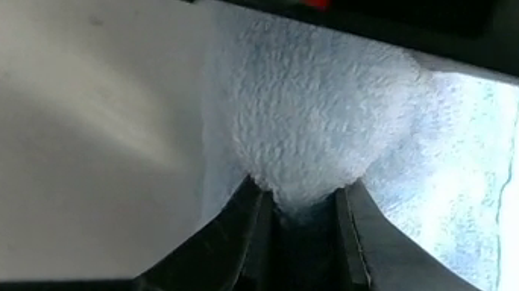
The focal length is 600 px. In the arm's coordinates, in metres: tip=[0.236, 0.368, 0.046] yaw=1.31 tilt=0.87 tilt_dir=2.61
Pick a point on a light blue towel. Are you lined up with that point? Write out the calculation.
Light blue towel: pixel (313, 117)
Going straight down, the gripper lands at: (305, 184)
Error right in the image ≈ -0.007 m
Error up in the image ≈ 0.019 m
Image right, in the arm's axes = (cos(yaw), sin(yaw)) = (cos(1.31), sin(1.31)) = (0.258, 0.966)
Image up, in the arm's axes = (-sin(yaw), cos(yaw)) = (-0.966, 0.258)
Move = error right · image right + error up · image up = -0.007 · (0.258, 0.966) + 0.019 · (-0.966, 0.258) = (-0.020, -0.002) m
New position = tip + move = (0.236, 0.368) + (-0.020, -0.002) = (0.216, 0.366) m
Distance to move = √((-0.020)² + (-0.002)²) = 0.02010 m
Lined up (within 0.02 m)? 0.02010 ≥ 0.02, so no
